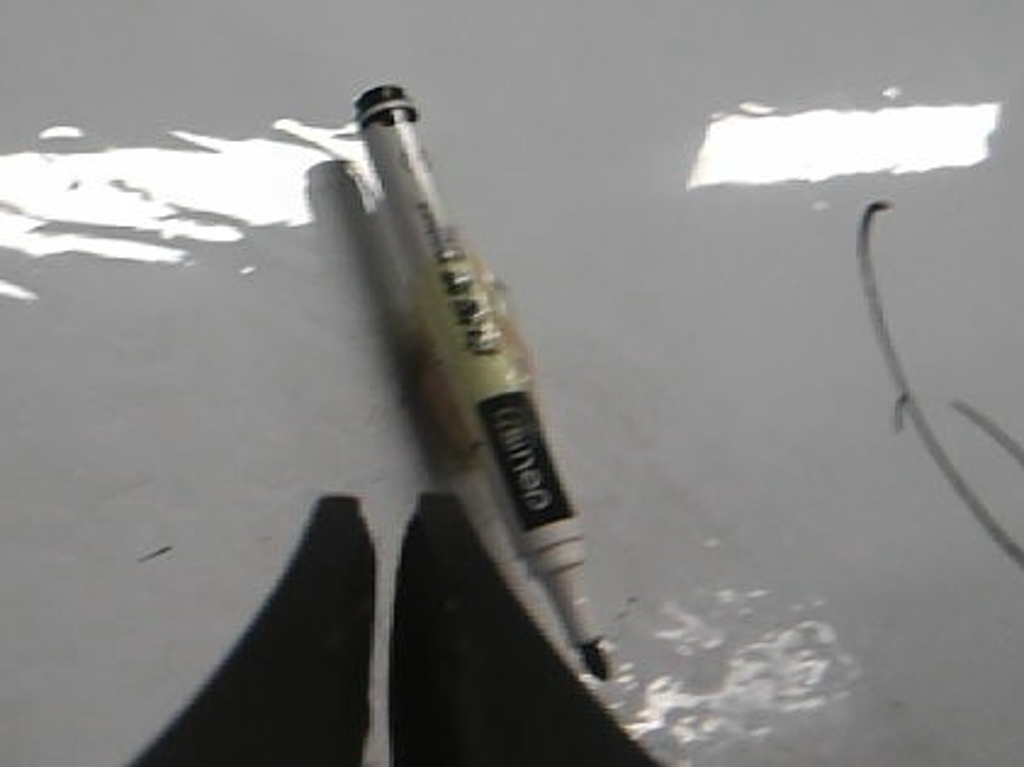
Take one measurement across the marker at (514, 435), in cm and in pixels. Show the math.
Actual span: about 13.4 cm
Opposite edges: (367, 91), (605, 646)
Span in the image = sqrt((605 - 367)^2 + (646 - 91)^2) = 604 px
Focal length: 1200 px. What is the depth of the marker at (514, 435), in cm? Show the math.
Depth = focal length * actual span / span in the image = 1200 * 13.4 / 604 = 26.6 cm
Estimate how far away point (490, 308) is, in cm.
26.1
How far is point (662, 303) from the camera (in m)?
0.30
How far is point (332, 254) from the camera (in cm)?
28.2
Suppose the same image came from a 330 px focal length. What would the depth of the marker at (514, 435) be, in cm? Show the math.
Depth = focal length * actual span / span in the image = 330 * 13.4 / 604 = 7.3 cm
